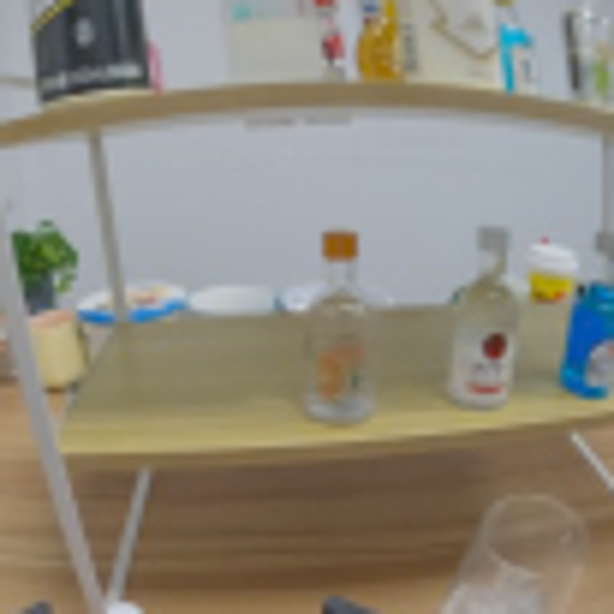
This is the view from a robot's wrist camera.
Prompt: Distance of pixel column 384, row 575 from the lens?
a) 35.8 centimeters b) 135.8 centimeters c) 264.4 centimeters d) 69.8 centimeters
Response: a

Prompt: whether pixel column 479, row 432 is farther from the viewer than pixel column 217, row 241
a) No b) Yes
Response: a

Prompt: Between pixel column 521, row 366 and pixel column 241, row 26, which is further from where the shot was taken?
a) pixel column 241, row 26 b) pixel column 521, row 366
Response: b

